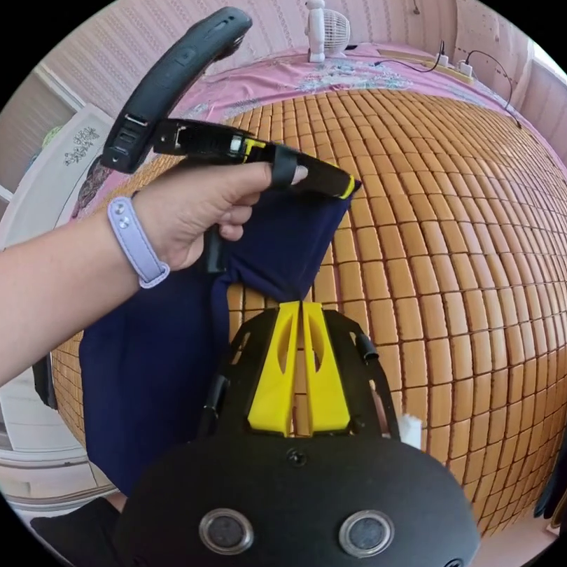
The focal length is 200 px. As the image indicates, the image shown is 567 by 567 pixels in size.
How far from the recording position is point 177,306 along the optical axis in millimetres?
256

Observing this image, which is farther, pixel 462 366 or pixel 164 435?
pixel 164 435

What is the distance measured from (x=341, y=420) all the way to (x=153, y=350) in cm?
29.4

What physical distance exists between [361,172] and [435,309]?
20.1 cm

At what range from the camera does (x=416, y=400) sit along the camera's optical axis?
5.35 inches

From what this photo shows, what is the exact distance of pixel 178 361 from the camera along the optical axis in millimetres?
227

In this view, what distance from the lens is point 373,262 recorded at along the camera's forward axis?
19.5cm

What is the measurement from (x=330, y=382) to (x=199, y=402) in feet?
0.679

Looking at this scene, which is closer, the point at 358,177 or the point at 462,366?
the point at 462,366

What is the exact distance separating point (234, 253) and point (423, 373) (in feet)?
0.819

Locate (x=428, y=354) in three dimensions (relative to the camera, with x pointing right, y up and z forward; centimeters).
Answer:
(13.6, -6.5, 14.6)

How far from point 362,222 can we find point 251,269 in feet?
0.463

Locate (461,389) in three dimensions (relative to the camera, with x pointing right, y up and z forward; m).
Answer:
(0.172, -0.099, 0.122)

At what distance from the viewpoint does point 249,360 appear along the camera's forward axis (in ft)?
0.255

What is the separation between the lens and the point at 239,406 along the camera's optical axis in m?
0.059

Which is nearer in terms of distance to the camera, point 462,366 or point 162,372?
point 462,366

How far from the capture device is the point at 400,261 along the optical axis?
18.5cm

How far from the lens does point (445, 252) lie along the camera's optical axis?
0.559 feet

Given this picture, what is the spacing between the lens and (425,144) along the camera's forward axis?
22.3cm

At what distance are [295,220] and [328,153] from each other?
13.9cm

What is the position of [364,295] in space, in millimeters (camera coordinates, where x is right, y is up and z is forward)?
(81, -11, 186)
